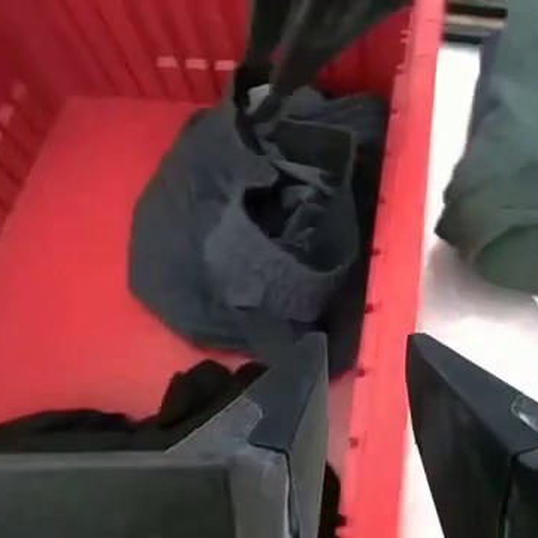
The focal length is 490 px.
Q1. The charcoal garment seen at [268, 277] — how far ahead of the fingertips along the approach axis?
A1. 253 millimetres.

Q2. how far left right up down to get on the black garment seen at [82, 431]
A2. Left by 183 millimetres, down by 169 millimetres.

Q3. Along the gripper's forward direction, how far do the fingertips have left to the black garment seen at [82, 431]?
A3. 190 millimetres.

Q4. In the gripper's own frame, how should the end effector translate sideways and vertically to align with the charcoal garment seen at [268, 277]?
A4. Left by 52 millimetres, down by 74 millimetres.

